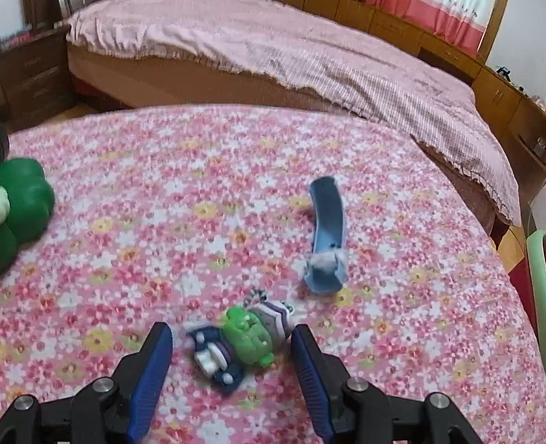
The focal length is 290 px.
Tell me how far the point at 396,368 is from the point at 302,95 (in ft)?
2.175

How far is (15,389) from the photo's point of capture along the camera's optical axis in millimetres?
70

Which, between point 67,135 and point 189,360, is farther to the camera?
point 67,135

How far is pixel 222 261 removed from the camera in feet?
0.469

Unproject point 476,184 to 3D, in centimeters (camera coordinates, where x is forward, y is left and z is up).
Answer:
(53.8, -47.5, 10.1)

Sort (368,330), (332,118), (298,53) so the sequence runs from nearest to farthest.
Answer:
(368,330) < (332,118) < (298,53)

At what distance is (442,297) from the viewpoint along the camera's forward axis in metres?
0.158

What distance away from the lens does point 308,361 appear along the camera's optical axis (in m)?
0.089

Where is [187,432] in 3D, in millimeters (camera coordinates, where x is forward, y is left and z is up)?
(84, 31, -80)

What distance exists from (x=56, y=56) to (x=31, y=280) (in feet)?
5.168

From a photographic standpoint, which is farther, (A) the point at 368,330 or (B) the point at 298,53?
(B) the point at 298,53

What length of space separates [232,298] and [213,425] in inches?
2.33

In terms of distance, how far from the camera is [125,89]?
3.195ft

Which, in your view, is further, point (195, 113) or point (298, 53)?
point (298, 53)

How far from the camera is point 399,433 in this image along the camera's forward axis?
6.0 cm

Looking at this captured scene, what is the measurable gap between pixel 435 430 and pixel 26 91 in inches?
67.21

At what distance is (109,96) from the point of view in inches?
41.66

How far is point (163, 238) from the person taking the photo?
0.472ft

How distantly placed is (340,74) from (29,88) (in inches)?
56.50

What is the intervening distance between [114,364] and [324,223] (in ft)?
0.434

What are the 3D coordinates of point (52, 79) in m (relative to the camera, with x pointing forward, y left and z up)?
(1.034, 1.098, 0.801)

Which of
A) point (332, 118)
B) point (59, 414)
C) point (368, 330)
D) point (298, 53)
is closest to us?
point (59, 414)

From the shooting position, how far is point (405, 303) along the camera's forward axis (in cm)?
14.8
